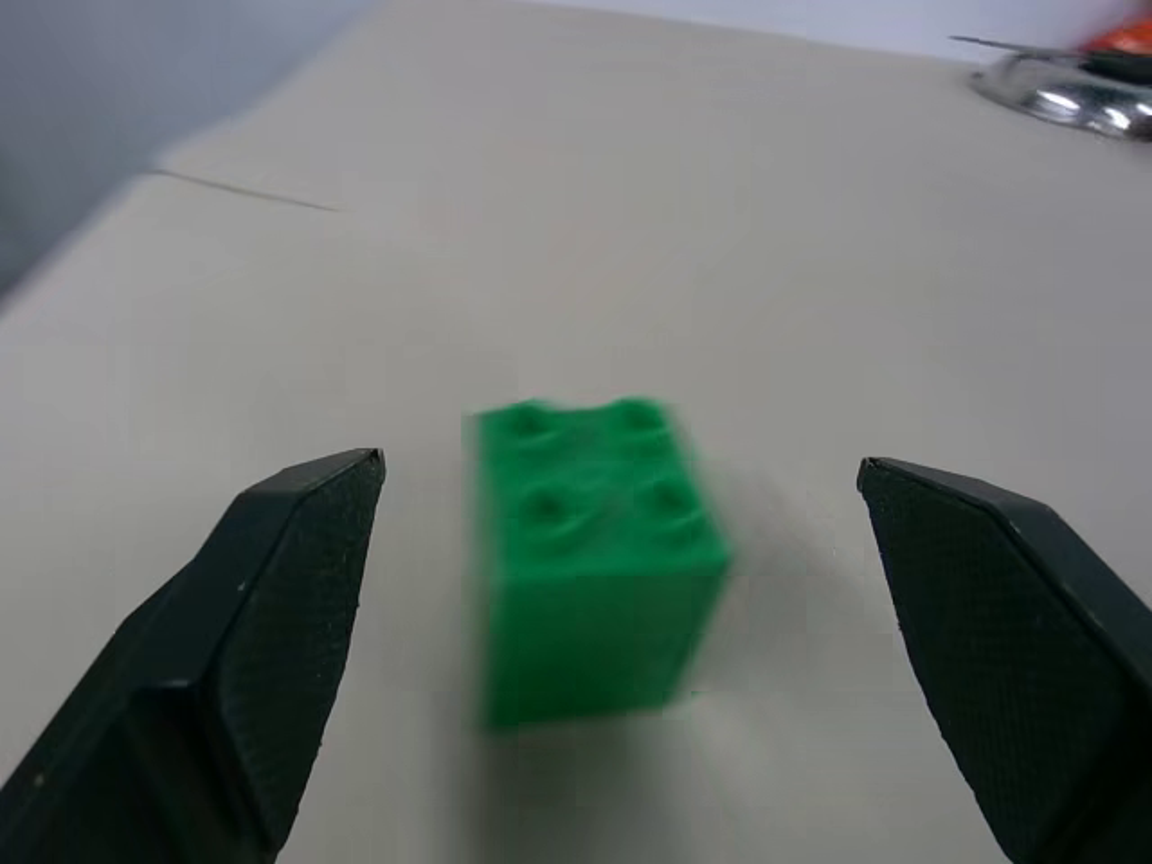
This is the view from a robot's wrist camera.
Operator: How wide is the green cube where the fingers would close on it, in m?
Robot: It measures about 0.03 meters.
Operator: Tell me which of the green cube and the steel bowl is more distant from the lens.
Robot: Looks like the steel bowl.
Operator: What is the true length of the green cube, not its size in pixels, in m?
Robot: 0.05 meters.
